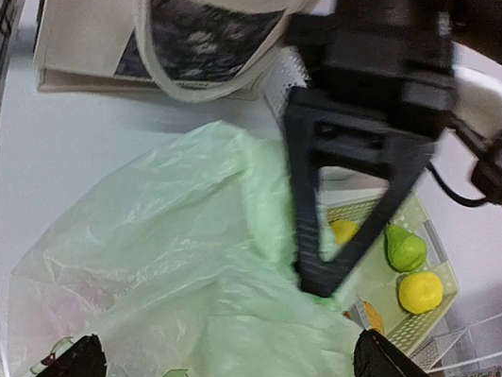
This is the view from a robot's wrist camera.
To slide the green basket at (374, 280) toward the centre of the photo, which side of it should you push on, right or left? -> right
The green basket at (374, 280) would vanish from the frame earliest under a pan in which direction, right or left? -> left
